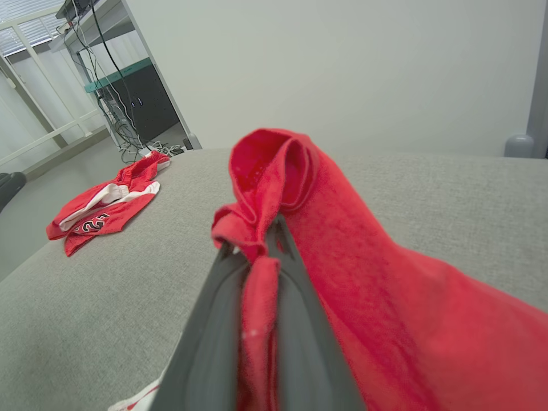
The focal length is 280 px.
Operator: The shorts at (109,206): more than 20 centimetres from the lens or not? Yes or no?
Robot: yes
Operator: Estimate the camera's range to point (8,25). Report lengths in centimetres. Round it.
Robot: Approximately 216 centimetres.
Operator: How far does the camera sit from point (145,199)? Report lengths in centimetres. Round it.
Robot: Estimated at 41 centimetres.
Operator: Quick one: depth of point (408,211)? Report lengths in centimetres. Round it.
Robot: Approximately 24 centimetres.
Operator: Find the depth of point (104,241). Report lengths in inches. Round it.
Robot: Estimated at 14 inches.
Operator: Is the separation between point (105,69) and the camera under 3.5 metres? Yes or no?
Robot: yes
